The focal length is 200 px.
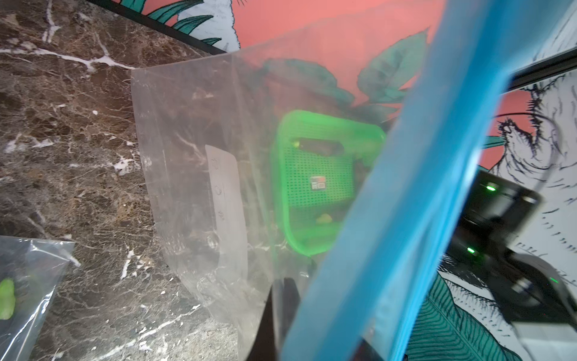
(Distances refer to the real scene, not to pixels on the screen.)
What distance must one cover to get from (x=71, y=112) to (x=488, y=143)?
91.6cm

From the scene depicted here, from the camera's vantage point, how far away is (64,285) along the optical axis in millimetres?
273

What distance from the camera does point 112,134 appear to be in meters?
0.322

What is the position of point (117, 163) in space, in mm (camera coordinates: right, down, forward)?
(-263, -17, 321)

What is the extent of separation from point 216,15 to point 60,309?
0.515 metres

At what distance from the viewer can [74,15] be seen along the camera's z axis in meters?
0.316

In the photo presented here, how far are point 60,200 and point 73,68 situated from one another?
188 millimetres

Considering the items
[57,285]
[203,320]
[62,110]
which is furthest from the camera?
[203,320]

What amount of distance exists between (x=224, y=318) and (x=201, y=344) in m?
0.048

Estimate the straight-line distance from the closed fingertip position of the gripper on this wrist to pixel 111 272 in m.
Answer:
0.338

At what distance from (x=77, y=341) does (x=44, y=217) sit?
6.41 inches

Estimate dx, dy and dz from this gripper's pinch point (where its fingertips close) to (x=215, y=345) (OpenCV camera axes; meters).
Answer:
(-0.121, 0.234, 0.265)

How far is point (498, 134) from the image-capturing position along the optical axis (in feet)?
1.768

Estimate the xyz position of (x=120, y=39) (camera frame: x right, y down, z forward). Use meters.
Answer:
(-0.278, -0.217, 0.346)

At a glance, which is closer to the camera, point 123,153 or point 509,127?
point 123,153

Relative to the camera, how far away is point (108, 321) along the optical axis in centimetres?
29.2

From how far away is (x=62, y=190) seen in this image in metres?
0.284

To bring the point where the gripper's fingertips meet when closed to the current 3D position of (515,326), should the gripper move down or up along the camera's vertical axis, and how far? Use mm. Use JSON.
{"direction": "down", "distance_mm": 114}

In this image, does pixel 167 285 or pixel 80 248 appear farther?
pixel 167 285

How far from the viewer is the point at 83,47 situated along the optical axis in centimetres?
31.7

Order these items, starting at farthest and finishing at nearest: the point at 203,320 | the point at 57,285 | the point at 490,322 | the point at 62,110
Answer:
the point at 490,322 → the point at 203,320 → the point at 62,110 → the point at 57,285

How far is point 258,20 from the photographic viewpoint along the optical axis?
1.363 ft

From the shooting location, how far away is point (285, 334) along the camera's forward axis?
6.4cm

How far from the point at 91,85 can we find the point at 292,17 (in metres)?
0.372

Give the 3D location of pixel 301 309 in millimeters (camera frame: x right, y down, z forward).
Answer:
(7, 46, 75)

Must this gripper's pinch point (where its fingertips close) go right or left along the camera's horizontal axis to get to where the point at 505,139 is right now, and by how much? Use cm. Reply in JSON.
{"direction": "right", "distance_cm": 58.2}

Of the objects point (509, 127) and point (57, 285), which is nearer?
point (57, 285)
